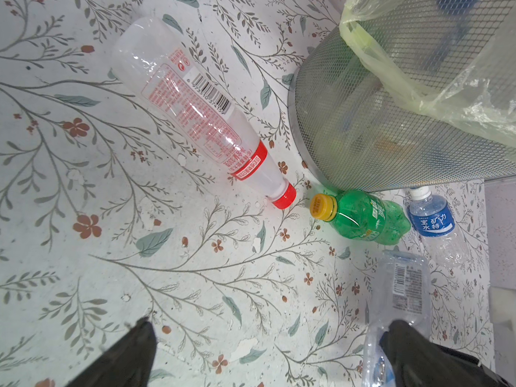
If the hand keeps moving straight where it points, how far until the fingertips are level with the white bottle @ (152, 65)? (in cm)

around 13.9 cm

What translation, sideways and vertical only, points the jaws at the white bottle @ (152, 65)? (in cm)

left 9.2 cm, then up 8.4 cm

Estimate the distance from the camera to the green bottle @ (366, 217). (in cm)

around 30.5 cm

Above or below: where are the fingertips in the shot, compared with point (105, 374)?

above

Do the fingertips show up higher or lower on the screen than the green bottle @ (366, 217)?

lower

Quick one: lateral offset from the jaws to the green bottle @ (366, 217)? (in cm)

right 10.8 cm

